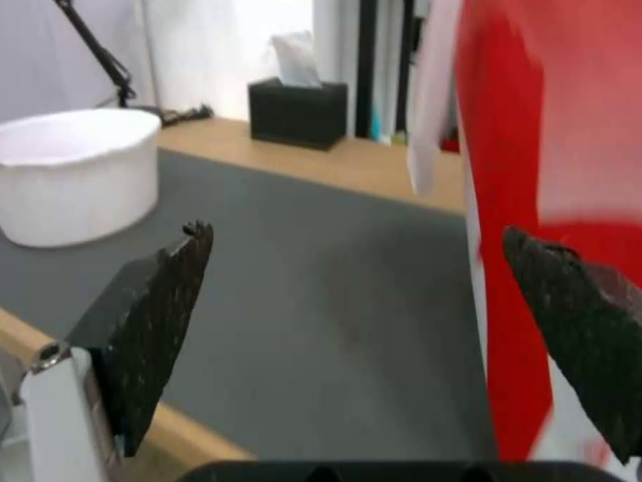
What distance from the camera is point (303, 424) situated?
0.947 feet

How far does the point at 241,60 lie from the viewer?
92.0 centimetres

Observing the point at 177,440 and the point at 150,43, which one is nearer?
the point at 177,440

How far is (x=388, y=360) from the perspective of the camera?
338 millimetres

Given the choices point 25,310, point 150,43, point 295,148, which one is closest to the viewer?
point 25,310

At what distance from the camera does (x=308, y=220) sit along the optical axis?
21.15 inches

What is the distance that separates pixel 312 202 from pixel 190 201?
20.2cm

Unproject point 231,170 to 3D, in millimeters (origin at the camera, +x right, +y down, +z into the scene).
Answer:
(-174, -104, 680)

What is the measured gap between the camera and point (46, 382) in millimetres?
67

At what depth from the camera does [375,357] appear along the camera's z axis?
34.0cm

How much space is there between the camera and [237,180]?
645 mm

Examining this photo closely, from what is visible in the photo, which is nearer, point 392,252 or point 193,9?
point 392,252

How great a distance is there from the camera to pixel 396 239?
0.496 metres

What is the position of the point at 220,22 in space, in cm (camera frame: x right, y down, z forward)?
(-26.4, -43.3, 91.1)

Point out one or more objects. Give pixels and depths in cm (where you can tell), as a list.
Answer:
- bag (553, 156)
- bowl (71, 178): 40.7 cm

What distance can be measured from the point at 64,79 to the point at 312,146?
0.947 m

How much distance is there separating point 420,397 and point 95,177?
410 mm

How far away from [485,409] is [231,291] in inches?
11.07
